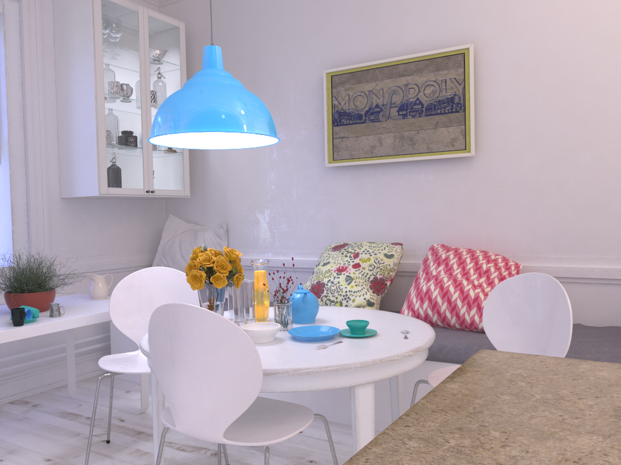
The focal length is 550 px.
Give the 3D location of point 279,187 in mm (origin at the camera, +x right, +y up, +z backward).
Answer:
(-223, 322, -3908)

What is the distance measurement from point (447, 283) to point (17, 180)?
2693 millimetres

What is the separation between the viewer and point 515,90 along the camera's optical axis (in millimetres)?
3054

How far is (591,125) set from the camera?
2.87m

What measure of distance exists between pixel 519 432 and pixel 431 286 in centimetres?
230

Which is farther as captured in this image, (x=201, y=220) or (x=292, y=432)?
(x=201, y=220)

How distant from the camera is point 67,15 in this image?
11.7 ft

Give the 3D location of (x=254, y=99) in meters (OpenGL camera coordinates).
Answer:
(-0.23, 0.55, -2.28)

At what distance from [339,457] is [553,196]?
176 centimetres

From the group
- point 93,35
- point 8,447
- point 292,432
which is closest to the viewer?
point 292,432

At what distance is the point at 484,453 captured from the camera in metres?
0.55

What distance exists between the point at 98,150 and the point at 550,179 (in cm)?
268

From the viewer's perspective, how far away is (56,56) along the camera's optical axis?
365 cm

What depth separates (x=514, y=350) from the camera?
7.13ft

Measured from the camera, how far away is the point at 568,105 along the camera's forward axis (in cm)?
292

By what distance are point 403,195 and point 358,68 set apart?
849 mm

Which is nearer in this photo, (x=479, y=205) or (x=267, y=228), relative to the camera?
(x=479, y=205)

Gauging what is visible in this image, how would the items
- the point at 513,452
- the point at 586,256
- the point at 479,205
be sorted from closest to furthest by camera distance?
1. the point at 513,452
2. the point at 586,256
3. the point at 479,205

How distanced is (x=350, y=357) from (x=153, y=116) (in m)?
2.73

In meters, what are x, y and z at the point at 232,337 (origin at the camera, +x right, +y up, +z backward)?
(-0.21, -0.29, -1.52)

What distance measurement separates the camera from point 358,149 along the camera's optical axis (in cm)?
350

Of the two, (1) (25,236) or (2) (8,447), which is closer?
(2) (8,447)

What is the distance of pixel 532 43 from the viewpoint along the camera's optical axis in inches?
118
